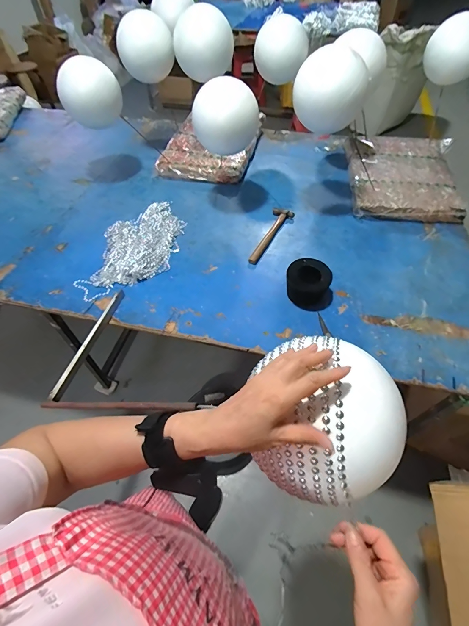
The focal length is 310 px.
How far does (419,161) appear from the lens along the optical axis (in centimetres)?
124.1

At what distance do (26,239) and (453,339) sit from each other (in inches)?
54.56

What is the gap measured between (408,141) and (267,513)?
5.348ft

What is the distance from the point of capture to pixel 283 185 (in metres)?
1.269

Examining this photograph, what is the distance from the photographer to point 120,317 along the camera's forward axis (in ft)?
2.813

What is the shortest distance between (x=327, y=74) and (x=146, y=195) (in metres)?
0.736

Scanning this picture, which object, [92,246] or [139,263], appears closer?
[139,263]

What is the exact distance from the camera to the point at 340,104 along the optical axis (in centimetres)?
84.5

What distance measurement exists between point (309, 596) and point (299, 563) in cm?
8.7

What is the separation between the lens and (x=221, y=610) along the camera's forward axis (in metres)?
0.282

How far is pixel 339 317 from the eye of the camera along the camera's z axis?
832mm

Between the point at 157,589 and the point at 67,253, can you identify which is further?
the point at 67,253

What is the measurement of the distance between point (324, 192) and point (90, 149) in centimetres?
111.2

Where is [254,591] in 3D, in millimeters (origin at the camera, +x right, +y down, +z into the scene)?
(69, 960, 1076)

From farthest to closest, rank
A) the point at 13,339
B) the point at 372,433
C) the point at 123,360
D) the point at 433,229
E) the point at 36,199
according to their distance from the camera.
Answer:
the point at 13,339 → the point at 123,360 → the point at 36,199 → the point at 433,229 → the point at 372,433

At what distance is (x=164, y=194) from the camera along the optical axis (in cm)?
123.5

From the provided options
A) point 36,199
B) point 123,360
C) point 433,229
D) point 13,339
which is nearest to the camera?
point 433,229

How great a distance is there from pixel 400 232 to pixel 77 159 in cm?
136.8

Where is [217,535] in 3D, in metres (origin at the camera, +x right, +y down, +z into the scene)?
(-0.065, 0.843, 1.181)

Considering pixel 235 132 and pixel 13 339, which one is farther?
pixel 13 339

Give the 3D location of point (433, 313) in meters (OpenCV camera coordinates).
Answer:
(0.531, 0.001, 0.832)

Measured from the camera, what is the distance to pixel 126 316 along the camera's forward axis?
2.811 ft

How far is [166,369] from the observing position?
163.0cm
